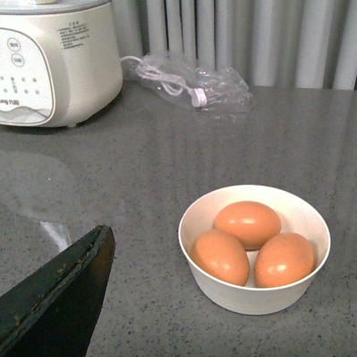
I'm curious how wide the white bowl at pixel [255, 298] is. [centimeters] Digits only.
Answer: 11.5
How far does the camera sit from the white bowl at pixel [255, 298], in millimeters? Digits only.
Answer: 244
